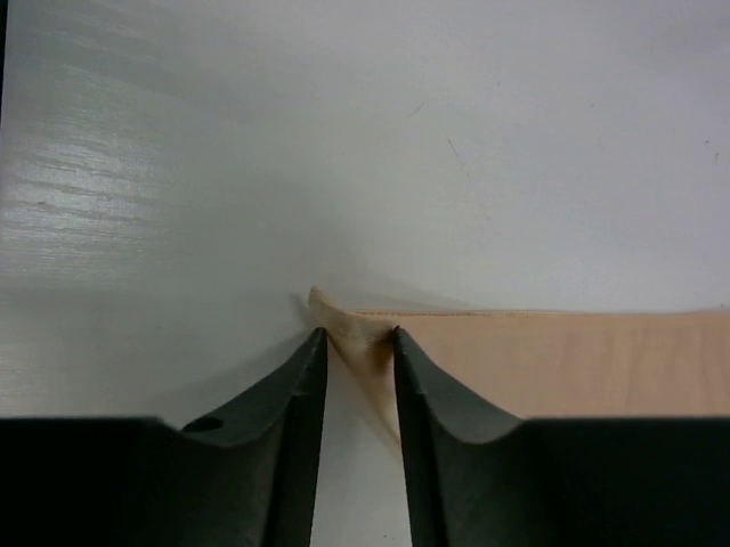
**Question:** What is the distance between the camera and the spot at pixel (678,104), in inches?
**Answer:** 13.1

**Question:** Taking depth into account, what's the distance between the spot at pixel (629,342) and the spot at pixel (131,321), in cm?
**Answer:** 28.9

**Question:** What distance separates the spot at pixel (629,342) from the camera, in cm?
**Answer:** 28.6

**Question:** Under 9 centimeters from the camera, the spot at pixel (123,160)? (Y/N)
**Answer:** N

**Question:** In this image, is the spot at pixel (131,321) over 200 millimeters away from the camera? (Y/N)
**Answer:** N

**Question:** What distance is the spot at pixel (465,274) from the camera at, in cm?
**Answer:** 19.7

